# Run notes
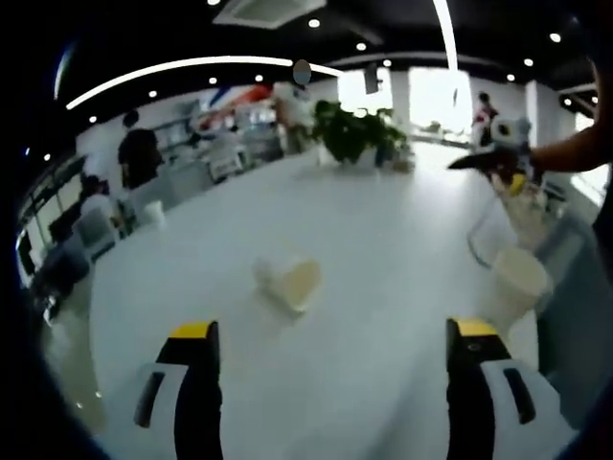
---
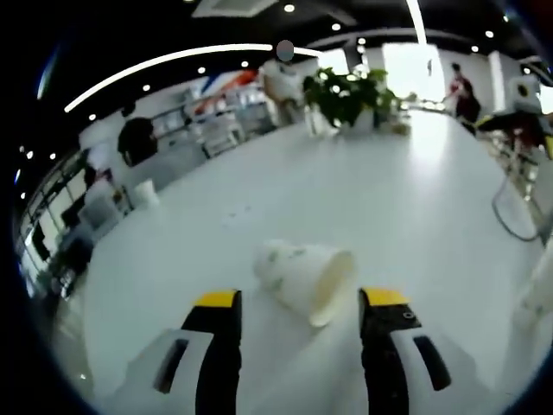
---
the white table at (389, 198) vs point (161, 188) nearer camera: The white table at (389, 198)
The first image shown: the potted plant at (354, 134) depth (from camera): 26.8 inches
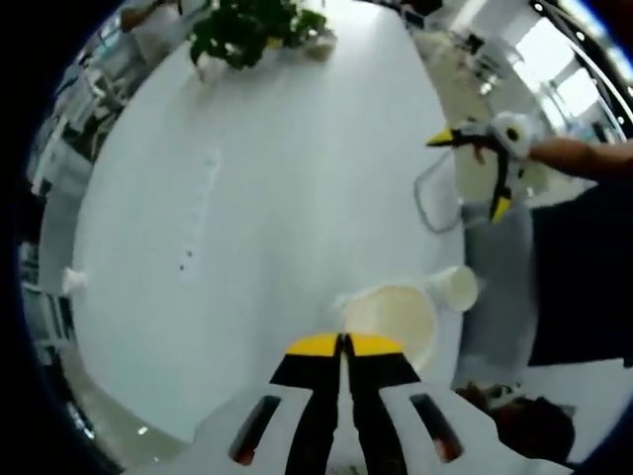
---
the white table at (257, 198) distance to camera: 15.1 inches
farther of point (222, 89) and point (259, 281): Point (222, 89)
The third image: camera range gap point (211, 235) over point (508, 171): 3.2 inches
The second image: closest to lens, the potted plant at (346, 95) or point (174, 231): Point (174, 231)
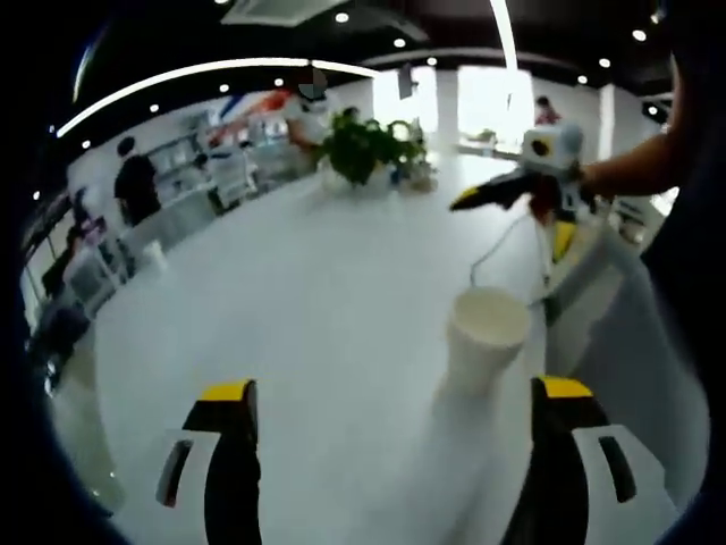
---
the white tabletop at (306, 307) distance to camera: 15.1 inches
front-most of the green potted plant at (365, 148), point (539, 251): Point (539, 251)
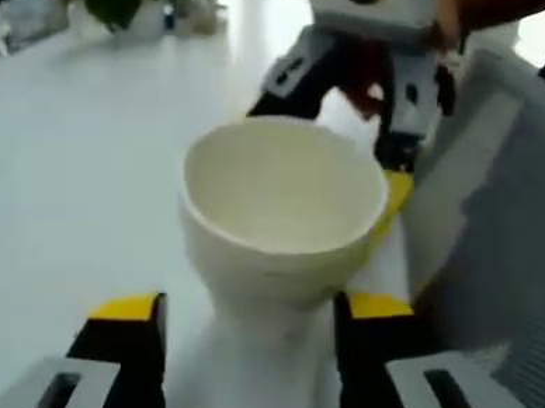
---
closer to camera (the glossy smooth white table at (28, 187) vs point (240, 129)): Point (240, 129)
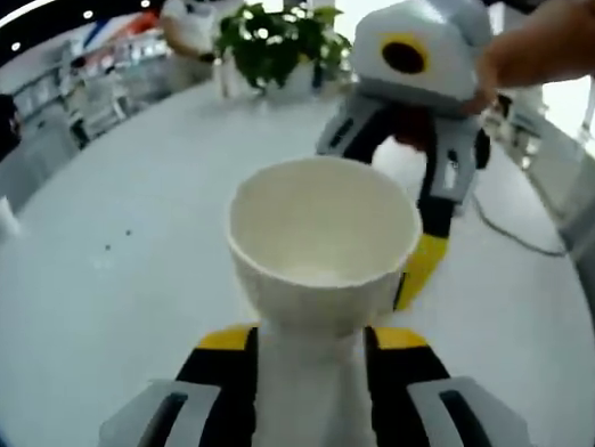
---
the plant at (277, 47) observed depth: 18.1 inches
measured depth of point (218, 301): 7.5 inches
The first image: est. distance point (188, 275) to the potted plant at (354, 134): 26.9 inches
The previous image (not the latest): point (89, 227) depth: 8.4 inches
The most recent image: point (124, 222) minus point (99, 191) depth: -2.7 inches
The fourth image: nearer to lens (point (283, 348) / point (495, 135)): Point (283, 348)
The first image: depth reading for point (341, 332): 9.4 inches
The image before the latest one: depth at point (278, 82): 7.0 inches
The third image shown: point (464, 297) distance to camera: 11.7 inches
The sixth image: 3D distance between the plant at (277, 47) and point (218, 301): 21.6 inches
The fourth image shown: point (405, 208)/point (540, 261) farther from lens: Point (405, 208)
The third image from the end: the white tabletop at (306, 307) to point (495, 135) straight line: 176.5 inches
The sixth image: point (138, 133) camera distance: 21.4 inches
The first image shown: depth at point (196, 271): 14.0 inches
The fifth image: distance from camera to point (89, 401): 1.9 inches
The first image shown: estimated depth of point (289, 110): 54.5 inches
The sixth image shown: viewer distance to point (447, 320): 6.4 inches
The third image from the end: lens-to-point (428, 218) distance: 25.2 inches
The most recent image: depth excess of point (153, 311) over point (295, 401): 1.9 inches
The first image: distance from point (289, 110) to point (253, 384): 66.4 inches
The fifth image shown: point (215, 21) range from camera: 26.1 inches
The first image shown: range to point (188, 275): 13.6 inches
